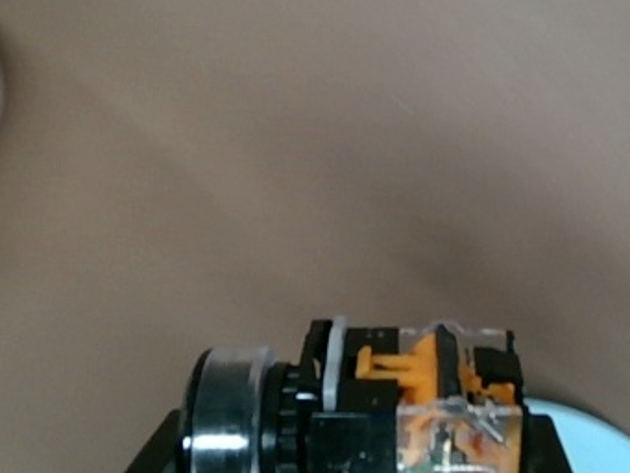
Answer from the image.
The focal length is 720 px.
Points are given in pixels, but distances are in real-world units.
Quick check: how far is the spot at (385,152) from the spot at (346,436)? approximately 21.6 cm
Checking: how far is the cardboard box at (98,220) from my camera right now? cardboard box not visible
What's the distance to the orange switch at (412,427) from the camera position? approximately 13.8 cm
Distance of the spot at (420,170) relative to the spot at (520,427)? approximately 21.3 cm
